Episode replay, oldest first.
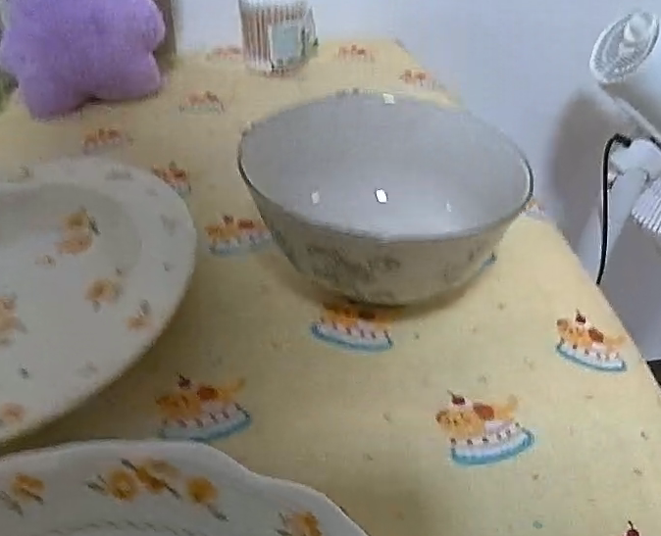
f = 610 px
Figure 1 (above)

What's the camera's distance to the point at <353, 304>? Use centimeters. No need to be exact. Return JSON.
{"estimate_cm": 29}

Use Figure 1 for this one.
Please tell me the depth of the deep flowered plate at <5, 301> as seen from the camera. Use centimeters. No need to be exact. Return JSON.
{"estimate_cm": 28}

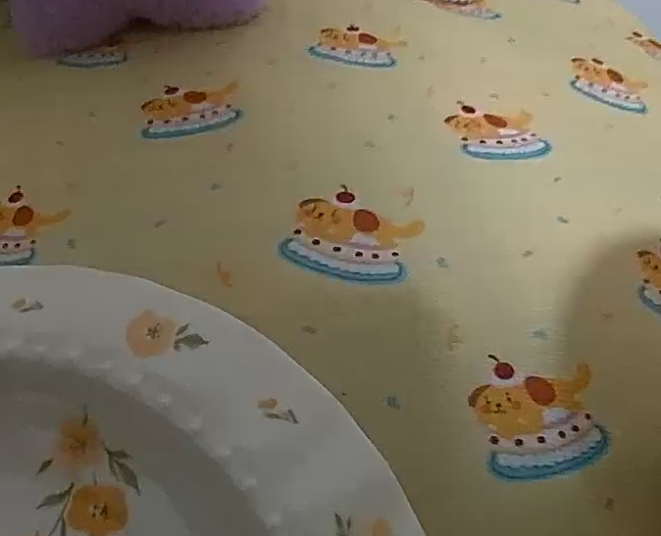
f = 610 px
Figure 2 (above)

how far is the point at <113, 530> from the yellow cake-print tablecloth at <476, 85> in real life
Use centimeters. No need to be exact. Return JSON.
{"estimate_cm": 21}

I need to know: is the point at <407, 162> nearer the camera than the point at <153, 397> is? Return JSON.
{"estimate": false}

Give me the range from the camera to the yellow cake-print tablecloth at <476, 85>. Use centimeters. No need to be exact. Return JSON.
{"estimate_cm": 24}

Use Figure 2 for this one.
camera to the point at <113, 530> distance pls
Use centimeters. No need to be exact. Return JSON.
{"estimate_cm": 12}

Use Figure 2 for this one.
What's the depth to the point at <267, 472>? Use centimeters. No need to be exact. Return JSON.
{"estimate_cm": 11}

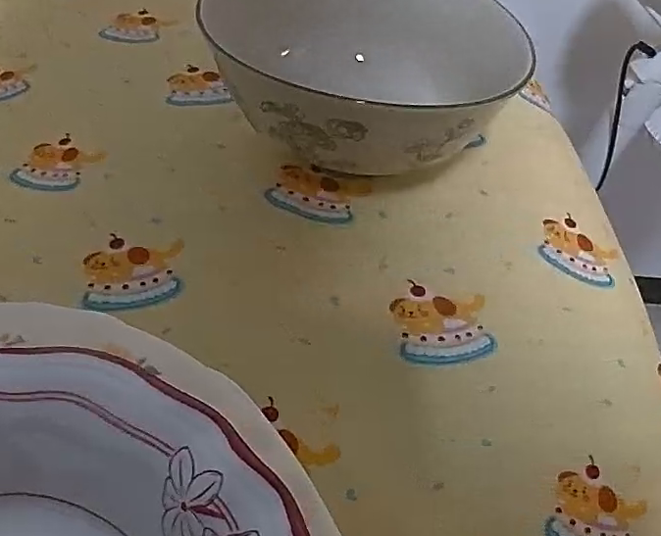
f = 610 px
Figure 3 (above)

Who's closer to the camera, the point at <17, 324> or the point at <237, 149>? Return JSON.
{"estimate": "point at <17, 324>"}

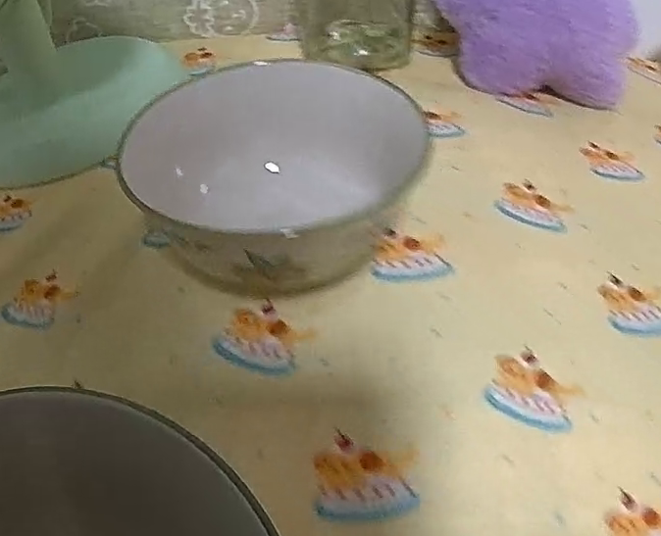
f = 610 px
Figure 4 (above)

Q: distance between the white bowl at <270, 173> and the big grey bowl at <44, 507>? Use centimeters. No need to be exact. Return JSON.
{"estimate_cm": 19}

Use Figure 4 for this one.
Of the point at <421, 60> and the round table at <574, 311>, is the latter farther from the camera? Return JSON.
{"estimate": false}

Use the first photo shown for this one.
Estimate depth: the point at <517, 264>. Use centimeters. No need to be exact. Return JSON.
{"estimate_cm": 32}

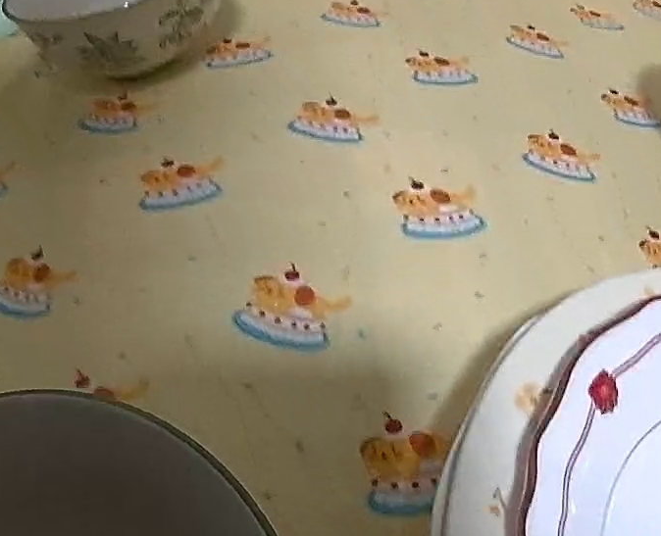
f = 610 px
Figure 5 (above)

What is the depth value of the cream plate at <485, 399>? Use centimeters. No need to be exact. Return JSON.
{"estimate_cm": 16}

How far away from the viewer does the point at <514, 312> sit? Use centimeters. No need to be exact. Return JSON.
{"estimate_cm": 23}

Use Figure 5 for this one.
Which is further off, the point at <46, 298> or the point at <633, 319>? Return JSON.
{"estimate": "point at <46, 298>"}

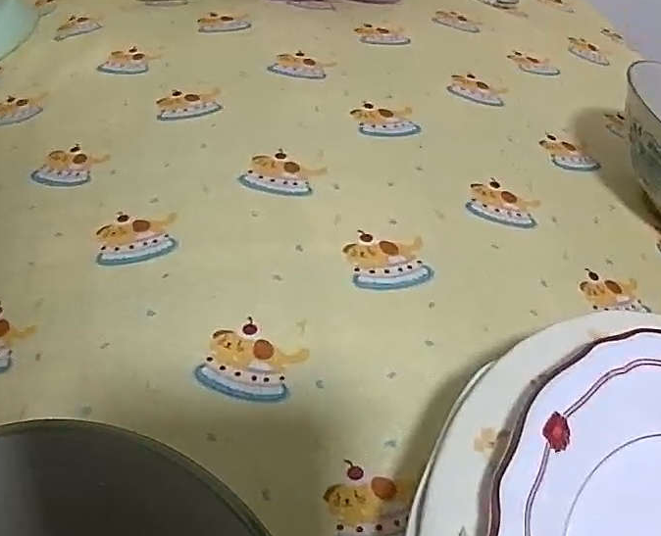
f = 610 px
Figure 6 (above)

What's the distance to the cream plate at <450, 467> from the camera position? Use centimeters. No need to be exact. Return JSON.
{"estimate_cm": 17}

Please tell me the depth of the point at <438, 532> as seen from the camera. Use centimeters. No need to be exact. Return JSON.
{"estimate_cm": 15}

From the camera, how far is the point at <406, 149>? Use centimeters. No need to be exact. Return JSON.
{"estimate_cm": 33}

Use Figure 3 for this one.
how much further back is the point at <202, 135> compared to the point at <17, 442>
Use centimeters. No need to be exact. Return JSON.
{"estimate_cm": 14}

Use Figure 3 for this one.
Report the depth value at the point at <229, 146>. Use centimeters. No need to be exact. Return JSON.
{"estimate_cm": 26}

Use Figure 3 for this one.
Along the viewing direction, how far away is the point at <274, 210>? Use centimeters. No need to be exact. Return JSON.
{"estimate_cm": 24}

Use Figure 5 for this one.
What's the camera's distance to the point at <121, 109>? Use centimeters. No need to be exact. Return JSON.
{"estimate_cm": 31}

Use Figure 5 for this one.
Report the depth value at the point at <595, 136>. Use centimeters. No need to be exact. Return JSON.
{"estimate_cm": 30}

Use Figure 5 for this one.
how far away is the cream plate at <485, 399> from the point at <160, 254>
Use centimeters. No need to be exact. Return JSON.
{"estimate_cm": 15}

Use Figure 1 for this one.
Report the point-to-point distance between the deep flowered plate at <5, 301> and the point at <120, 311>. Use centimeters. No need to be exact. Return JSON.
{"estimate_cm": 9}

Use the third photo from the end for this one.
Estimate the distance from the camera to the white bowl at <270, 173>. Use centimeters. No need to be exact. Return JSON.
{"estimate_cm": 29}

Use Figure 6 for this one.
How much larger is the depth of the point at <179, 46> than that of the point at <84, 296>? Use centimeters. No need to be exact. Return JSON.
{"estimate_cm": 15}

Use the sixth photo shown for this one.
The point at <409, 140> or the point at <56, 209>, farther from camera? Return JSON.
{"estimate": "point at <409, 140>"}

